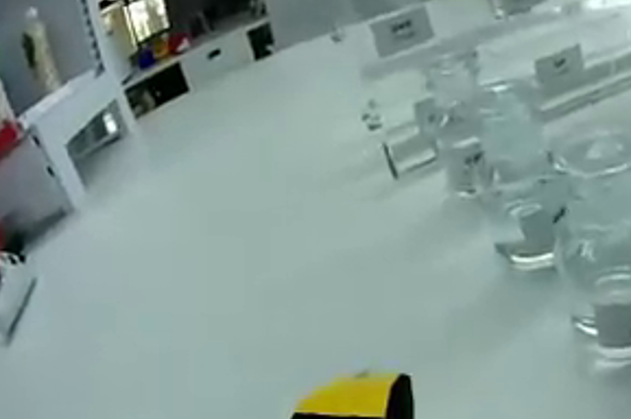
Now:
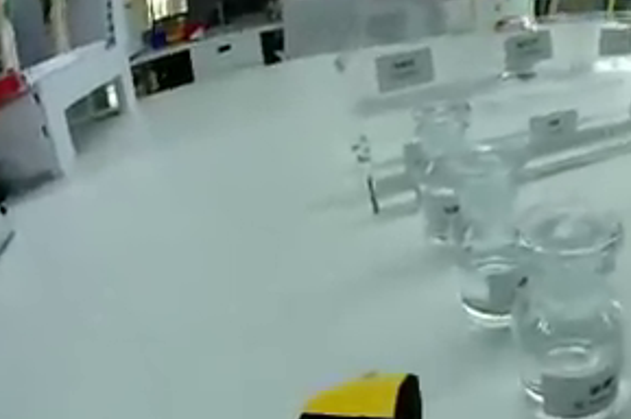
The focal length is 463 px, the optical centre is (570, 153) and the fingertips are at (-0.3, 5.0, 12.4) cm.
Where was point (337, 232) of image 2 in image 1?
[358, 205]
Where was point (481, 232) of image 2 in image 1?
[508, 173]
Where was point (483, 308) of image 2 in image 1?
[519, 252]
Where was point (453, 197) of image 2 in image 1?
[474, 145]
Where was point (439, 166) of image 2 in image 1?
[456, 116]
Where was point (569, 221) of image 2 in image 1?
[600, 142]
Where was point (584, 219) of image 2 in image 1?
[615, 137]
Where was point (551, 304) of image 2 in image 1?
[593, 229]
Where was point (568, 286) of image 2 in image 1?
[608, 208]
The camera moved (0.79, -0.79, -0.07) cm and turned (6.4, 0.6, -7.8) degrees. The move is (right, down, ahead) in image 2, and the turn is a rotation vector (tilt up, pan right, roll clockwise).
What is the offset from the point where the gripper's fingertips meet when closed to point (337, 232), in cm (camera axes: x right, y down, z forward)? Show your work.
In image 1: (358, 205)
Lens distortion: too large to triangulate
Depth by eye ≈ 30.7 cm
Right of the camera ≈ -17.2 cm
Down from the camera ≈ 5.9 cm
Offset = (right, down, depth) − fingertips = (-17.2, 5.9, 30.7) − (-0.3, 5.0, 12.4) = (-16.9, 0.9, 18.3) cm
Is that point where the fingertips would close? no
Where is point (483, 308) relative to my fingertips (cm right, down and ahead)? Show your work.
In image 1: (519, 252)
Lens distortion: too large to triangulate
Depth by eye ≈ 22.4 cm
Right of the camera ≈ -4.5 cm
Down from the camera ≈ 8.0 cm
Offset = (right, down, depth) − fingertips = (-4.5, 8.0, 22.4) − (-0.3, 5.0, 12.4) = (-4.2, 3.0, 10.0) cm
Is that point where the fingertips would close? no
